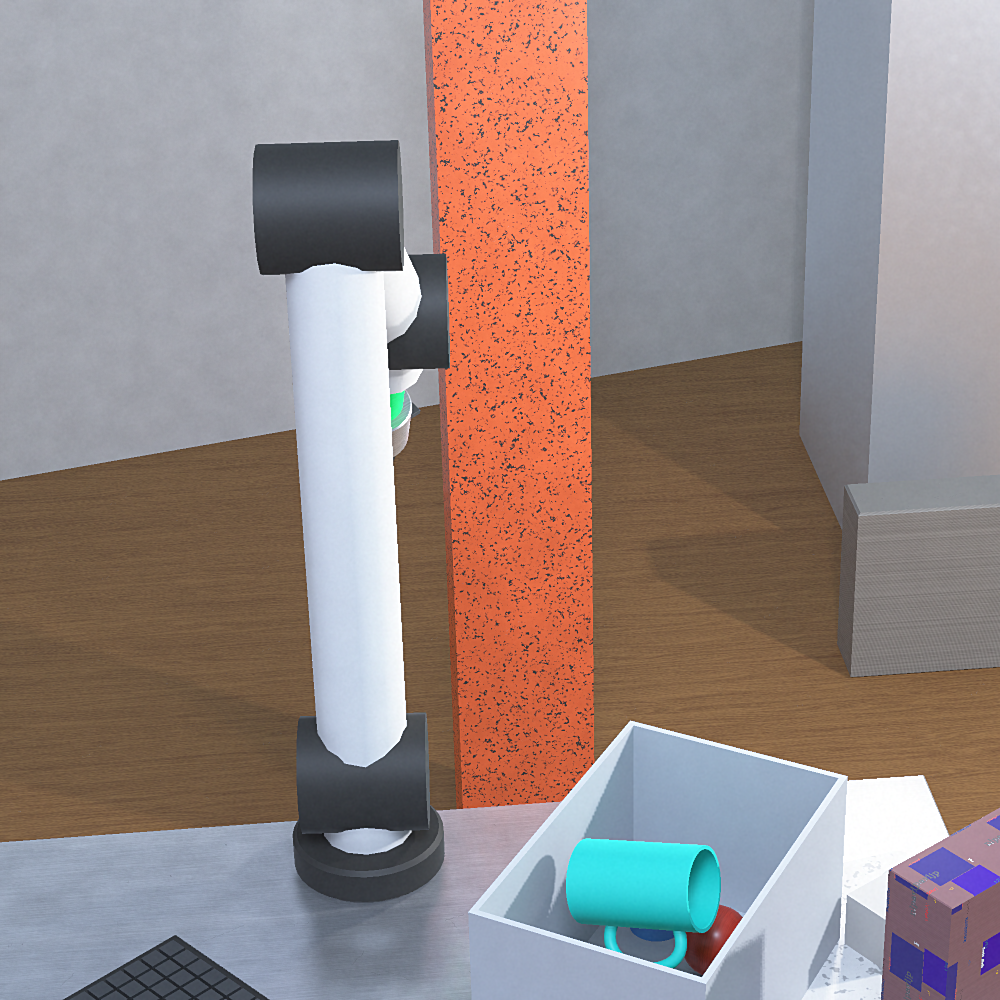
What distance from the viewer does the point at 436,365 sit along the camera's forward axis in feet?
7.204

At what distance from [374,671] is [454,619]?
115.5 cm

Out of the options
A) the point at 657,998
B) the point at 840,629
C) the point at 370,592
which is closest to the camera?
the point at 657,998

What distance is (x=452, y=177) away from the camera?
2.953m

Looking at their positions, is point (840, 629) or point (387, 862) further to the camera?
point (840, 629)

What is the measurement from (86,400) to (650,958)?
2737 mm

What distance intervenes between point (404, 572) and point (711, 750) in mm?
2211

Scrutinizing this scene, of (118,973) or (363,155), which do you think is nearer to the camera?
(363,155)

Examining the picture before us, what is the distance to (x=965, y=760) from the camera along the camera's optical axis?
371.6 centimetres

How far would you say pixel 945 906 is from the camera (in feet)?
5.985

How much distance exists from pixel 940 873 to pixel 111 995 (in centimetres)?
70.4

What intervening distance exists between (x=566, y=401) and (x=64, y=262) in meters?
1.664

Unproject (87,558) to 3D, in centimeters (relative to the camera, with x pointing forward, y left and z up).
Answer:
(435.0, 73.5, -10.4)

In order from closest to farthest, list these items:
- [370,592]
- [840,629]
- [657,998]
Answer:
[657,998] < [370,592] < [840,629]

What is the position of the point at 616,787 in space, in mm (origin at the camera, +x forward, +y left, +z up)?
(2114, -101, -249)

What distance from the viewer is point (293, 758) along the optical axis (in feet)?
12.365

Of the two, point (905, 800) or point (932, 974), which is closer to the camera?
point (932, 974)

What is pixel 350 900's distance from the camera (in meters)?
2.184

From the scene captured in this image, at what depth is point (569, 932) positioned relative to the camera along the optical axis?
2082 mm

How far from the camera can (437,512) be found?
4.469 metres

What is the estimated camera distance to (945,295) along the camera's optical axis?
397.4 cm

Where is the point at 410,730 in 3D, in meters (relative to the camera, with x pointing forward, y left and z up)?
(2.167, 0.079, -0.205)

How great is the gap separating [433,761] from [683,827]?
163.2 centimetres
